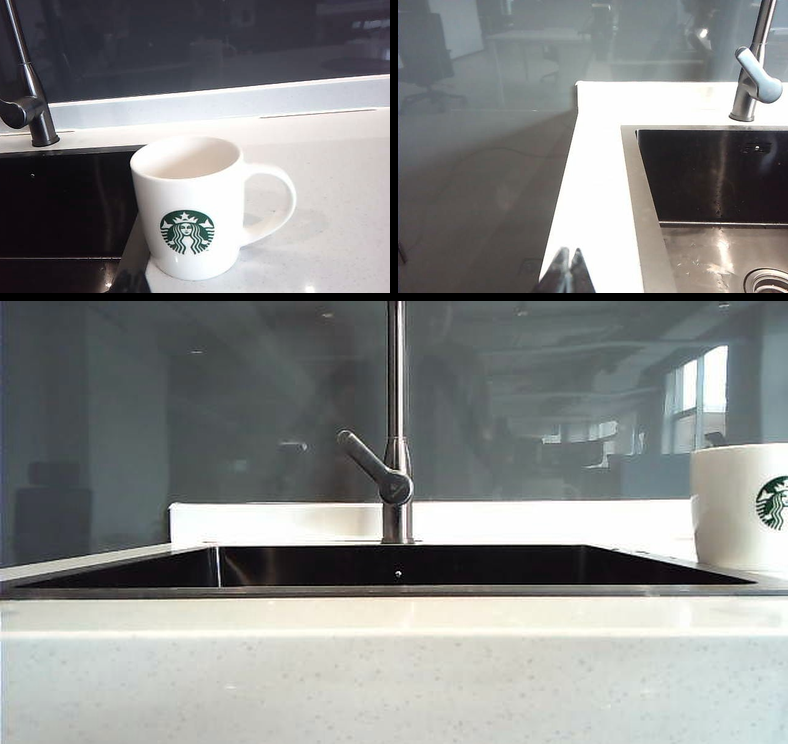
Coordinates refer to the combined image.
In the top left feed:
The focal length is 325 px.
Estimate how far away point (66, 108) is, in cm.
63.3
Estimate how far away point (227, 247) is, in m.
0.251
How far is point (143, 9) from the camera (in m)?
0.560
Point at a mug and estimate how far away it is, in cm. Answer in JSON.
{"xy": [193, 205], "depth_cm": 22.6}
